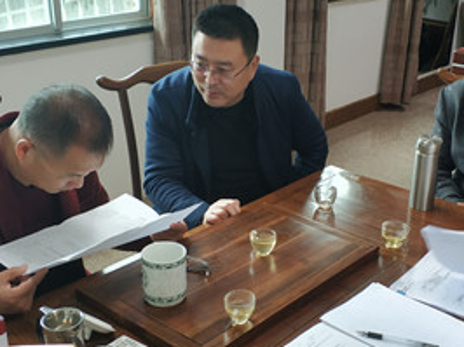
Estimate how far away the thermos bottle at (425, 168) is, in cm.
187.4
